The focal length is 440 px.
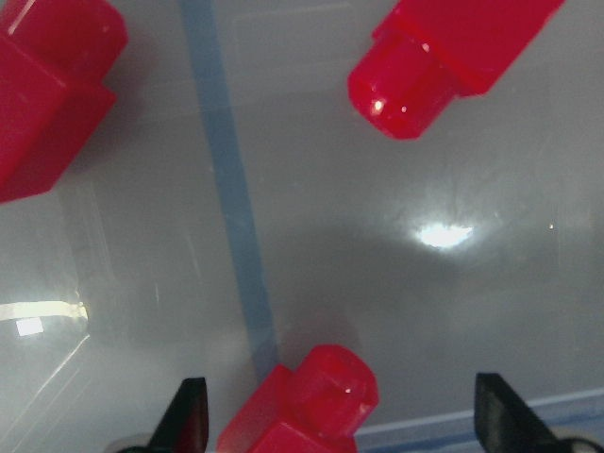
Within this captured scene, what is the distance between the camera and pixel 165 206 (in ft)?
0.472

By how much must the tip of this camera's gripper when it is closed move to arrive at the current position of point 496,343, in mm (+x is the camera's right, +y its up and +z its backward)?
(59, 15, -2)

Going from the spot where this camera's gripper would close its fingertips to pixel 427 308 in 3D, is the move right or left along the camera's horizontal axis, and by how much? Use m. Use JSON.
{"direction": "right", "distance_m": 0.032}

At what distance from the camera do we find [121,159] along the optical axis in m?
0.140

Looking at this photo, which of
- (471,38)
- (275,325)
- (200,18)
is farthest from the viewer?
(275,325)

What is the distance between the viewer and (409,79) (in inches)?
4.35

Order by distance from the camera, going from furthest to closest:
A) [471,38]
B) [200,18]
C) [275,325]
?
[275,325], [200,18], [471,38]

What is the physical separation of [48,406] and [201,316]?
0.215ft

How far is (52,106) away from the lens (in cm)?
10.4

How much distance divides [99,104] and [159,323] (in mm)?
75

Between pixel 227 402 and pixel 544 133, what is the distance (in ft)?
0.478

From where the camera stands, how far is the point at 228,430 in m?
0.153

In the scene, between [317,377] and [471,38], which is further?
[317,377]

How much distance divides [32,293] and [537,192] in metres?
0.175

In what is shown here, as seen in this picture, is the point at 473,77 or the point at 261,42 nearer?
the point at 473,77

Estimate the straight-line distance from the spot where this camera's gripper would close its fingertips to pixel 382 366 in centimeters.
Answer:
1.8

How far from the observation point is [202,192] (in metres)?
0.144

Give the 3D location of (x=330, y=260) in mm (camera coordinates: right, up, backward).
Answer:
(9, -11, -152)

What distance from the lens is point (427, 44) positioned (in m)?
0.105

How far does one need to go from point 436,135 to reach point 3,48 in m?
0.121

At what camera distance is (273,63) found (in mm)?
136

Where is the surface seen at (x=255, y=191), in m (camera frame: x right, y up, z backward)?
(-0.016, 0.012, -0.144)

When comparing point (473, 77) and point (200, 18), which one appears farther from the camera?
point (200, 18)

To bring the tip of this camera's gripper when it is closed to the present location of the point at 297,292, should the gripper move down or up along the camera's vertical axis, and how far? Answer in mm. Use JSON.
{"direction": "up", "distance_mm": 35}

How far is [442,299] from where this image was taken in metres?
0.157

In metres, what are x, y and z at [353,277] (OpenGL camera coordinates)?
(0.017, -0.017, -0.154)

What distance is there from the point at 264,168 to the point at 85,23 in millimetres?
63
